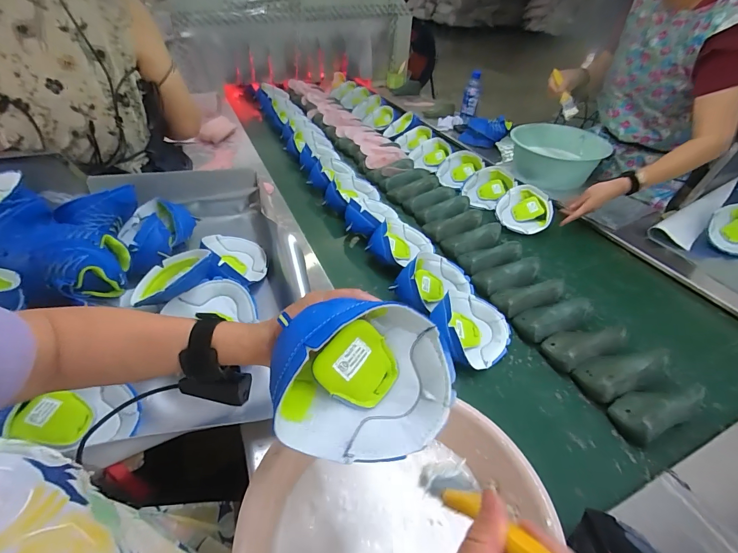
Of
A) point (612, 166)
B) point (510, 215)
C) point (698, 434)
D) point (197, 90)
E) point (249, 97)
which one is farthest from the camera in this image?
point (249, 97)

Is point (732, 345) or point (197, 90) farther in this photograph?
point (197, 90)

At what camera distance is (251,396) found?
571mm

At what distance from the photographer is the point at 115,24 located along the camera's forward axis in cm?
78.5

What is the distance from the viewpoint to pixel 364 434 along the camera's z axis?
330 millimetres

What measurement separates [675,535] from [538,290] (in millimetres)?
443

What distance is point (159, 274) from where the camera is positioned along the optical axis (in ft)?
2.173

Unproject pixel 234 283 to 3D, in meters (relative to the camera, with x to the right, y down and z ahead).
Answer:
(-0.248, 0.013, 0.667)

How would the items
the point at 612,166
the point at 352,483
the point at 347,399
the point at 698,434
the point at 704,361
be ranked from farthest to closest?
the point at 612,166 → the point at 704,361 → the point at 698,434 → the point at 352,483 → the point at 347,399

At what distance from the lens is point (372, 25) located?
1.975 metres

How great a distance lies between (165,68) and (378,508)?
3.334 feet

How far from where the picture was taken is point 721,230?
3.266 ft

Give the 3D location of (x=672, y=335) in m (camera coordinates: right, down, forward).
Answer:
(0.656, 0.129, 0.781)

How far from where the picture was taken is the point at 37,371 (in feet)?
1.071

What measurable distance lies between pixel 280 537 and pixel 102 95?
95.1 centimetres

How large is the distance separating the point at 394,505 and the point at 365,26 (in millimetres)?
2249

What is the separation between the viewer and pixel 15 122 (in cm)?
81.1

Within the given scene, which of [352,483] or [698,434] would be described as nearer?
[352,483]

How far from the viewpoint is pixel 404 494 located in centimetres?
44.3

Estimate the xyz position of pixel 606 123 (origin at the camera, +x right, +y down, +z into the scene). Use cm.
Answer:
(76.7, -49.4, 116.7)

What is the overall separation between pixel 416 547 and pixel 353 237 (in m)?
0.711

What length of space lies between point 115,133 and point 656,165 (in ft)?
4.476

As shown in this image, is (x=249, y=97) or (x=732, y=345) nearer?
(x=732, y=345)
